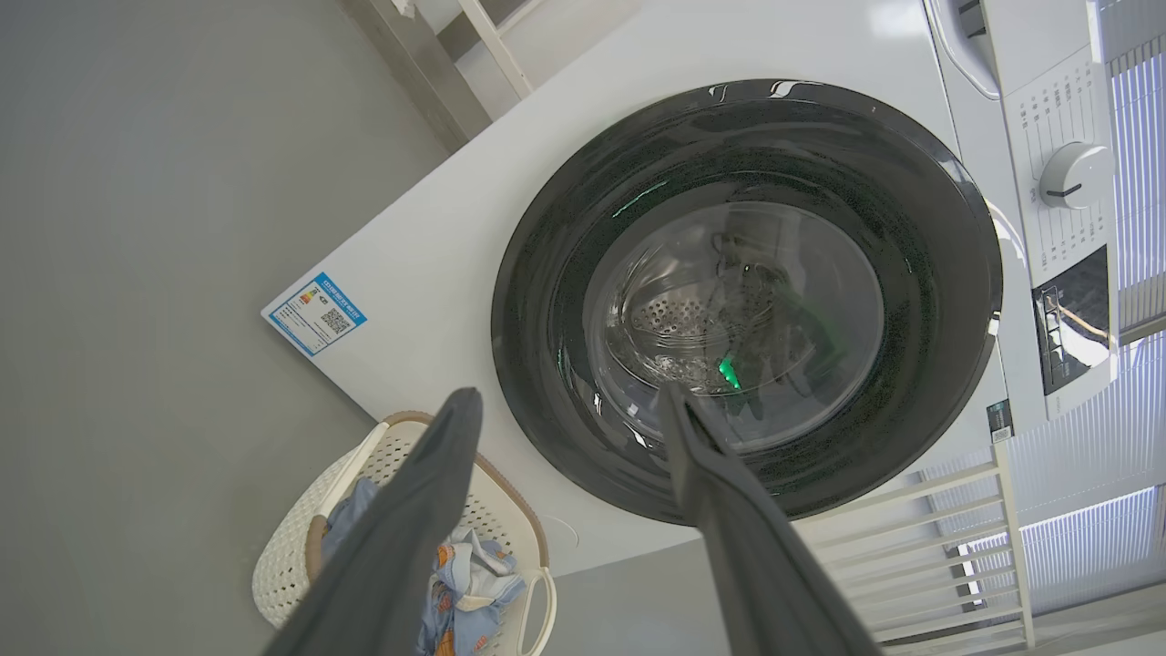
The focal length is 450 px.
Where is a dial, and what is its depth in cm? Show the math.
Pixel: (1076, 174)
Opposite edges: (1073, 209), (1077, 142)
Span in the image = sqrt((1077 - 1073)^2 + (209 - 142)^2) = 67 px
True span: about 5.4 cm
Depth = focal length * true span / span in the image = 450 * 5.4 / 67 = 36.3 cm
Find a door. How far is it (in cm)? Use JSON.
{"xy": [547, 272], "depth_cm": 40.7}
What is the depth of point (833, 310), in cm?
44.9
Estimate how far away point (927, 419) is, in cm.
43.3
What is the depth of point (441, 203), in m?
0.405
